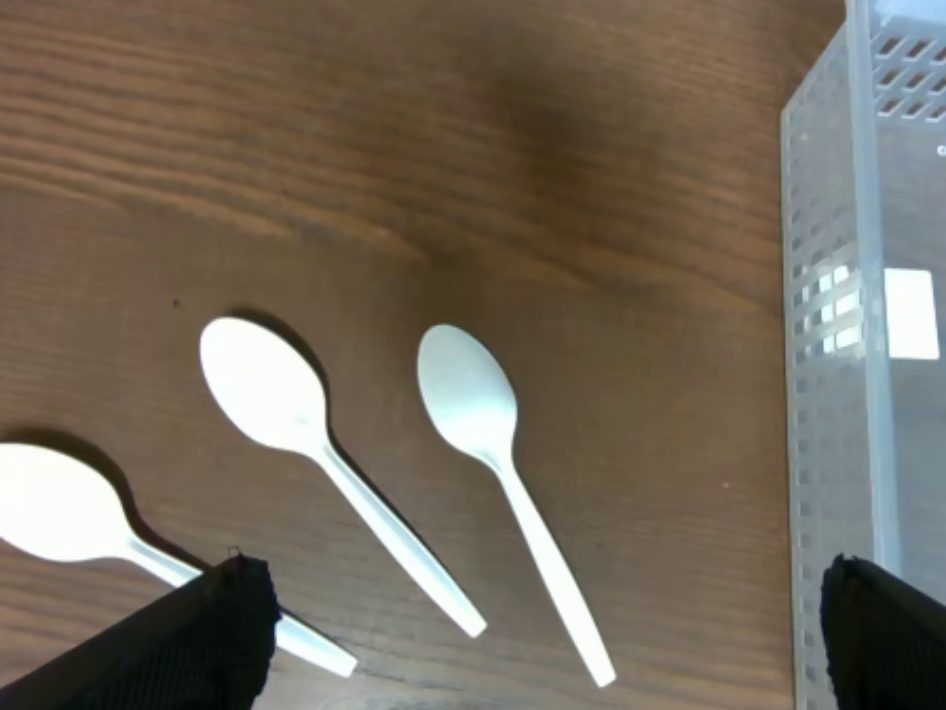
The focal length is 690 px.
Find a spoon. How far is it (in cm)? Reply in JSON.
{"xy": [463, 383], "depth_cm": 30.2}
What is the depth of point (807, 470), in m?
0.296
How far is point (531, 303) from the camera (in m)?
0.318
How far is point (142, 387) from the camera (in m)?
0.289
